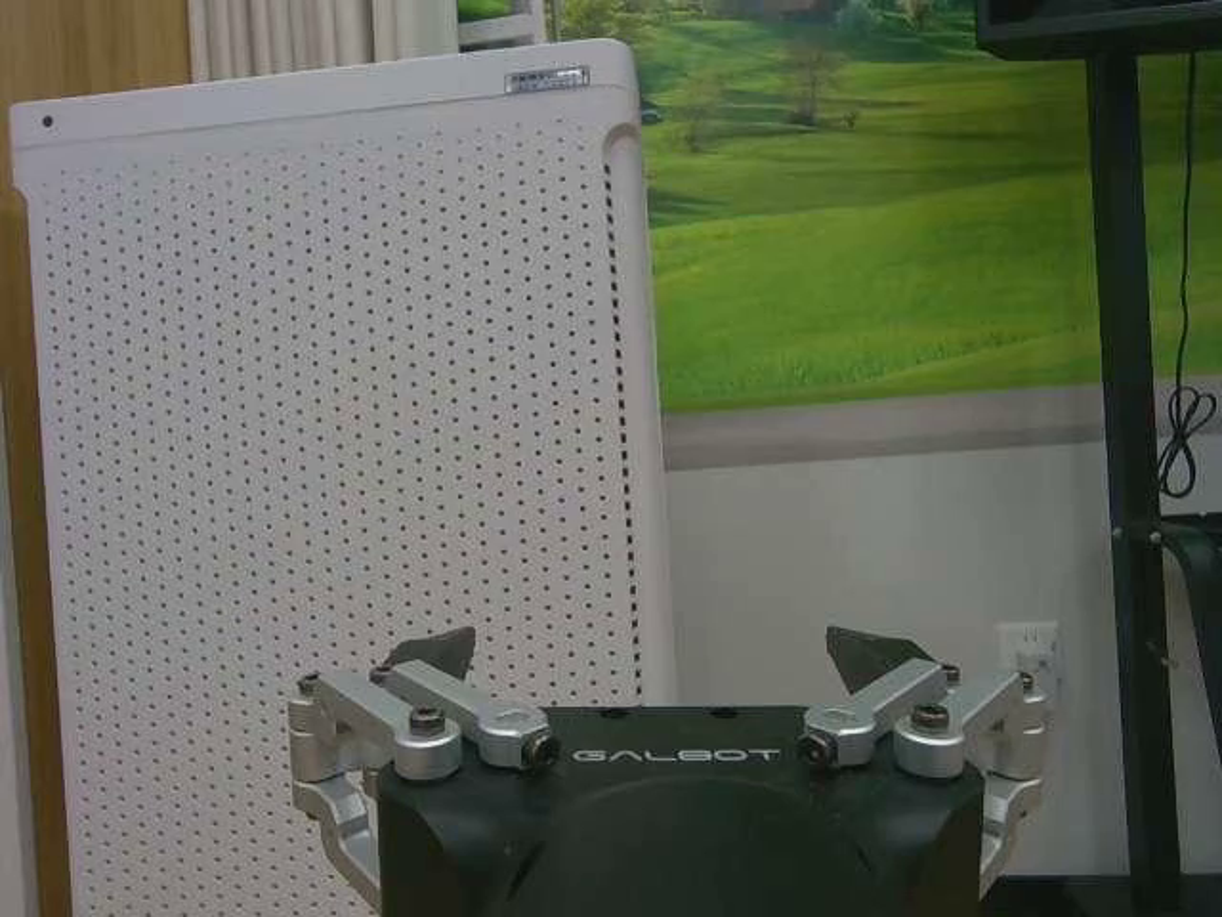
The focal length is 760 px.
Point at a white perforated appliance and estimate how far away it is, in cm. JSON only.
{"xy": [340, 300], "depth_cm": 62.8}
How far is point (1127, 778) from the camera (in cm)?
96.3
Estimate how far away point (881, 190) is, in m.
1.086
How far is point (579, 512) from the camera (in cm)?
61.5
